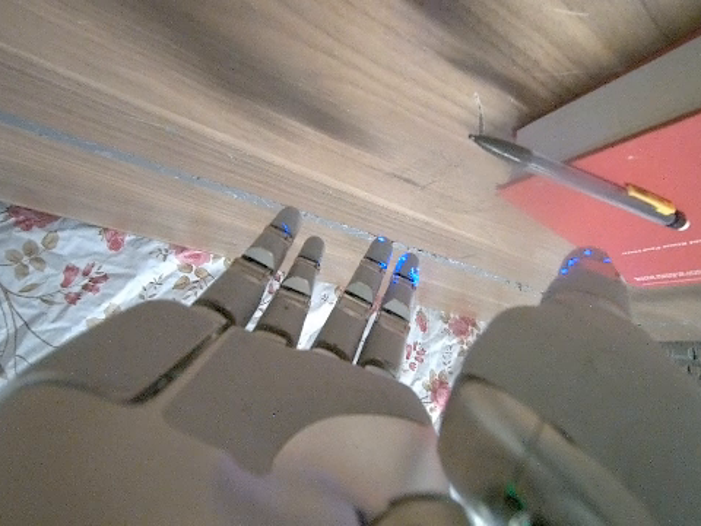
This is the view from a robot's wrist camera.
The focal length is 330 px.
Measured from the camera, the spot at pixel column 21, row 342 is 42.4 cm away.
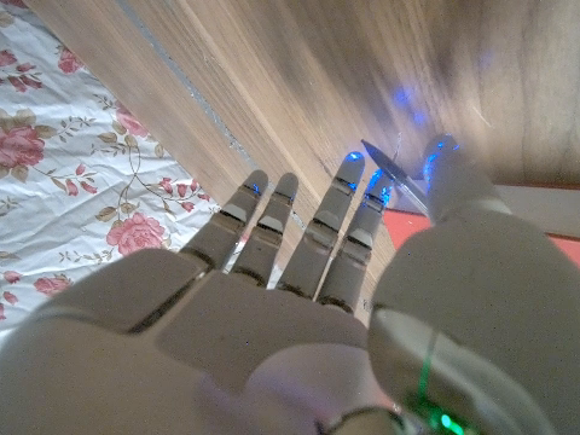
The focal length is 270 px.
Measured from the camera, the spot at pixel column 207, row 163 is 44.5 cm away.
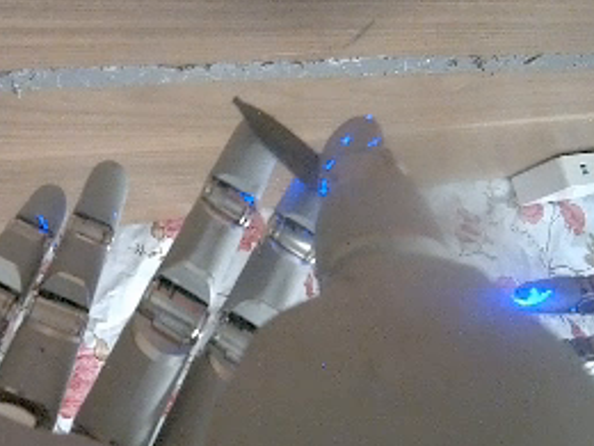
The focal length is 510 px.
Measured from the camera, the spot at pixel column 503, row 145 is 71.9 cm away.
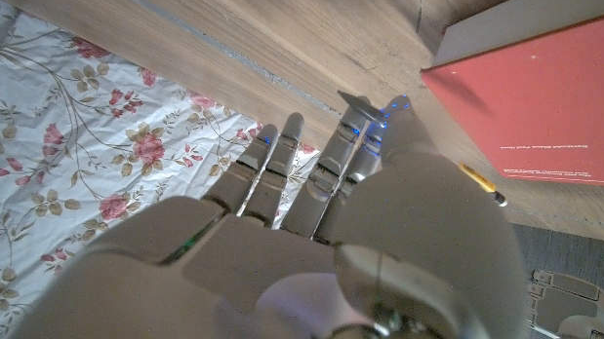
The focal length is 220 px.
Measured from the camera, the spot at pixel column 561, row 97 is 13.5 cm away.
